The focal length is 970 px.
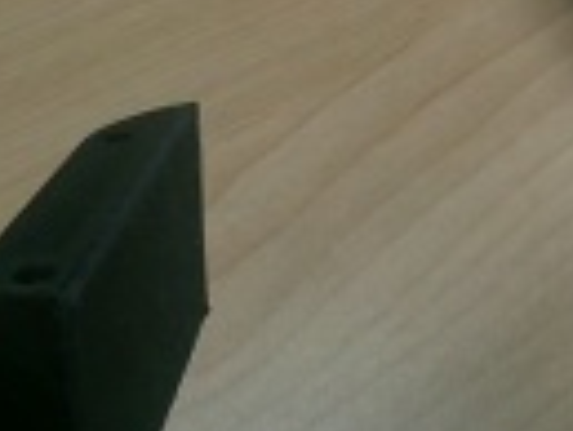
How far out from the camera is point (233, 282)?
6.35 inches

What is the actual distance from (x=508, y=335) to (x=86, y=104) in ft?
0.305

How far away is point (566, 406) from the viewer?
0.138 metres

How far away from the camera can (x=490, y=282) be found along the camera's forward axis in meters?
0.151

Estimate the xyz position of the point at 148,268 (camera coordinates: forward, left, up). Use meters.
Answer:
(0.087, 0.012, -0.004)

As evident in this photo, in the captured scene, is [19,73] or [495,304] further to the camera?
[19,73]

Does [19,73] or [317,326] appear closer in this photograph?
[317,326]

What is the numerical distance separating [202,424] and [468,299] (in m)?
0.044

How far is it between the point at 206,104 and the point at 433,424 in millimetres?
75

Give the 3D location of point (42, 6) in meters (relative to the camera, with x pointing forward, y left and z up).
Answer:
(0.209, 0.052, 0.045)

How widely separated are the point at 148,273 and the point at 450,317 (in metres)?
0.073

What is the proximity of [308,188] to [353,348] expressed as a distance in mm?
31

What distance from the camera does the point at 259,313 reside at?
157 millimetres

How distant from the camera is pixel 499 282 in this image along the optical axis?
151mm

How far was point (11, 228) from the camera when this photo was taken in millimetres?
82

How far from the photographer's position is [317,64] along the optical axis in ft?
0.602

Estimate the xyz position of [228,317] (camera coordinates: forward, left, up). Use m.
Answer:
(0.158, 0.009, -0.016)

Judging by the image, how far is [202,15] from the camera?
19.7cm

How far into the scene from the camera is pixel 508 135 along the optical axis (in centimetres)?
16.5

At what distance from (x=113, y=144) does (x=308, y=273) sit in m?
0.068
